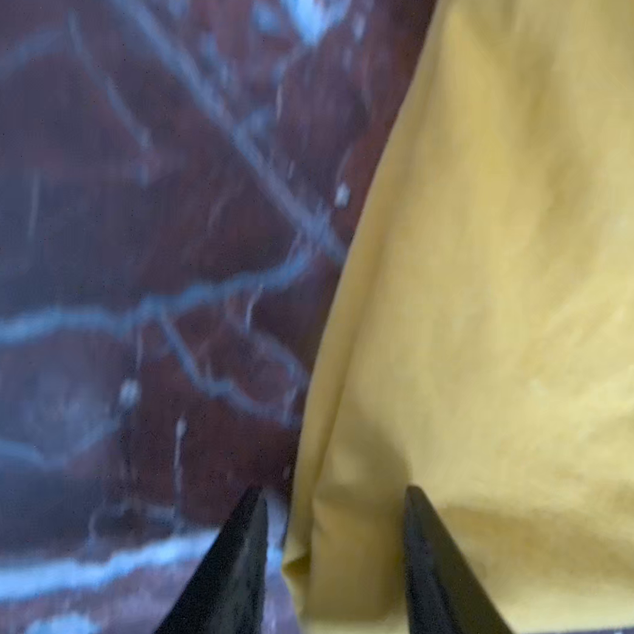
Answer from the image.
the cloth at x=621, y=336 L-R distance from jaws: right by 7 cm
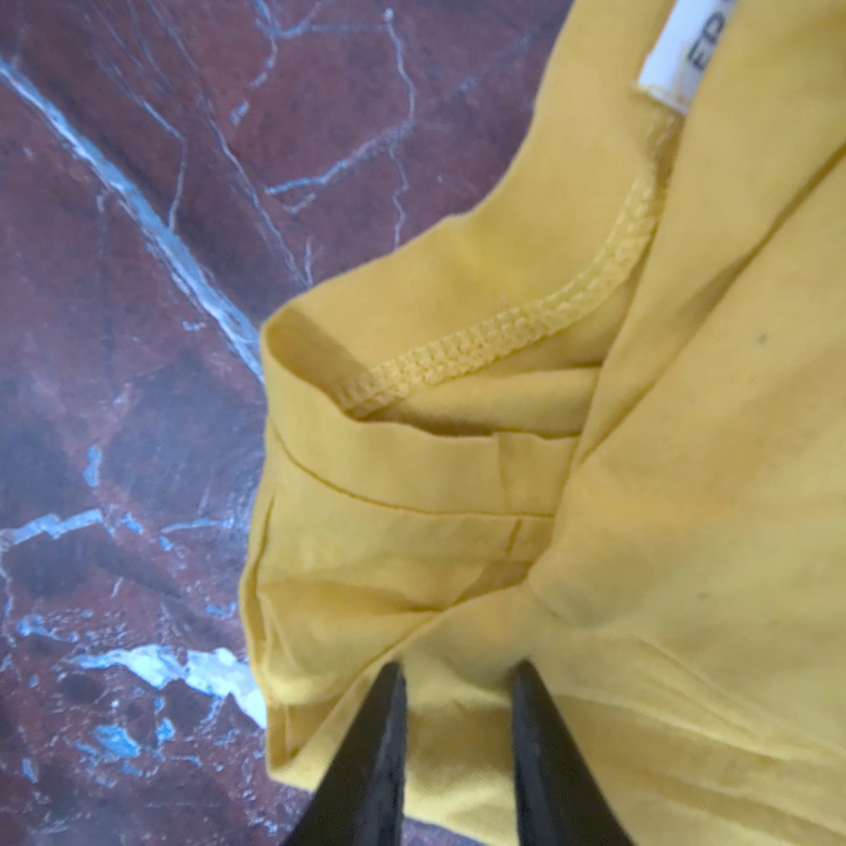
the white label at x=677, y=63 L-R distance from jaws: right by 4 cm
